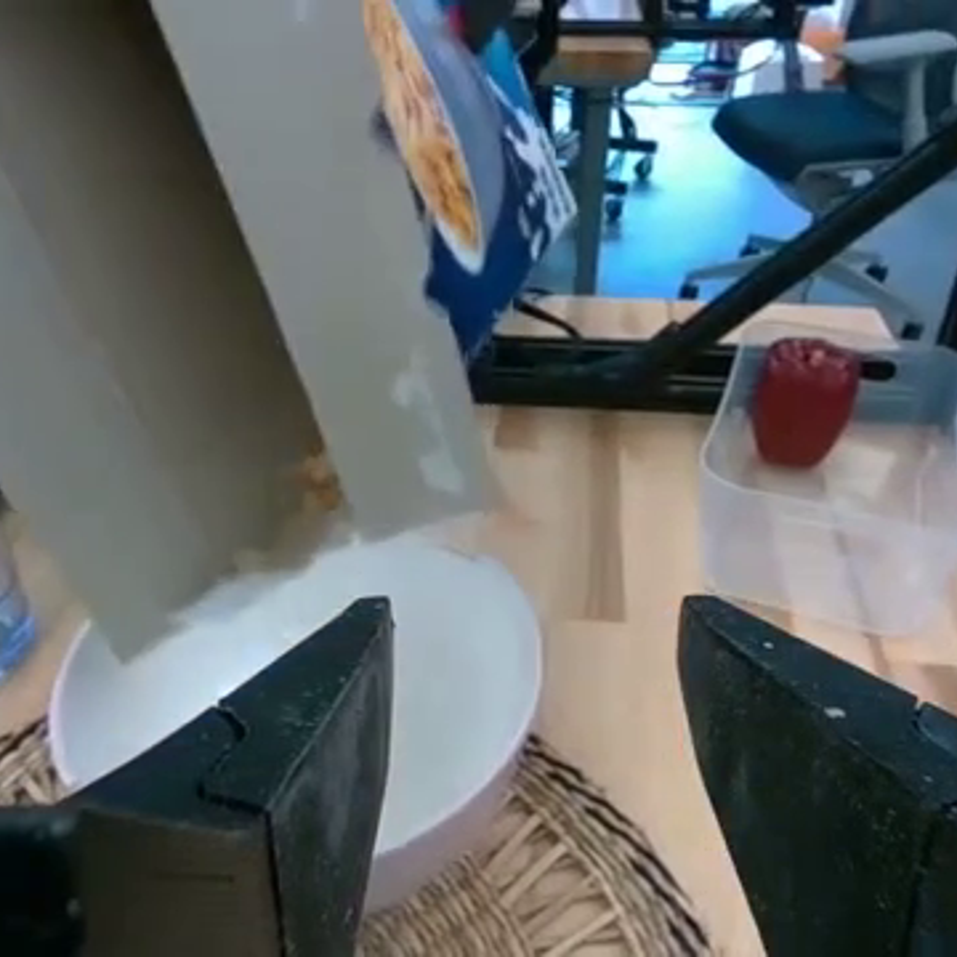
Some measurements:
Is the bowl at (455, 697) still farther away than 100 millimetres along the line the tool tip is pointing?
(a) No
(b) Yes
(b)
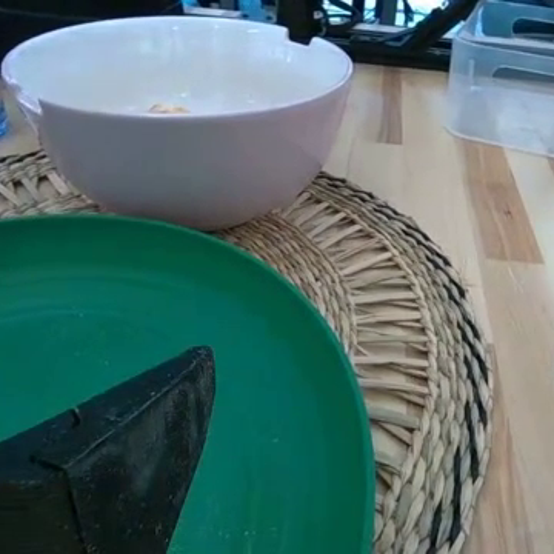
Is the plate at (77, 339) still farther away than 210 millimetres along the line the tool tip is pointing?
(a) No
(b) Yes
(a)
